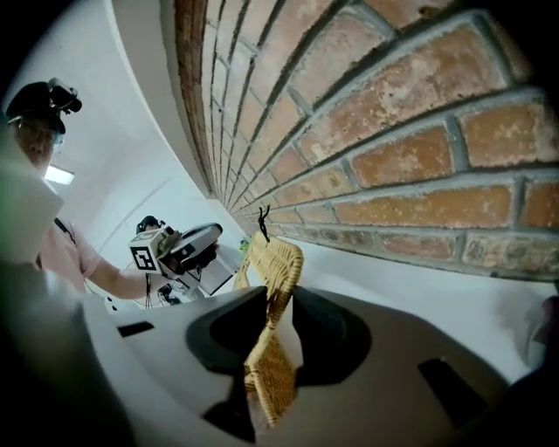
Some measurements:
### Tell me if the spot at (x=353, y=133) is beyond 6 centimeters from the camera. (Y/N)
Y

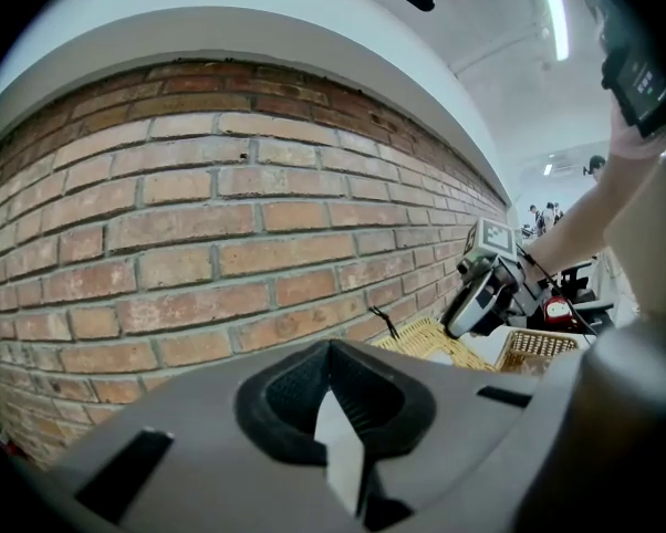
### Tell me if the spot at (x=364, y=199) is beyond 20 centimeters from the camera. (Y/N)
Y

